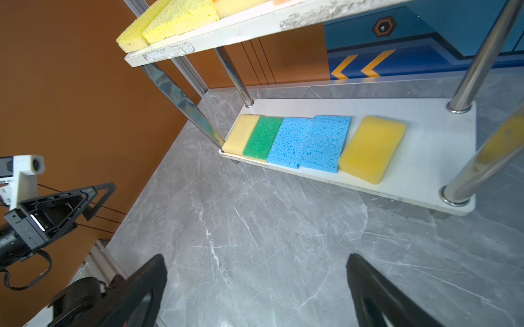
Pointing the fingers straight at the coarse-pored yellow sponge at (184,15) calls for a shift of 7.6 cm left and 12.9 cm up.
For alignment with the slightly turned yellow sponge at (368,152), the direction of travel is right.
The approach-axis offset between the TCP and the slightly turned yellow sponge at (368,152) is 22.2 cm.
The remaining forward travel before the fingers are even with the coarse-pored yellow sponge at (184,15) is 19.1 cm.
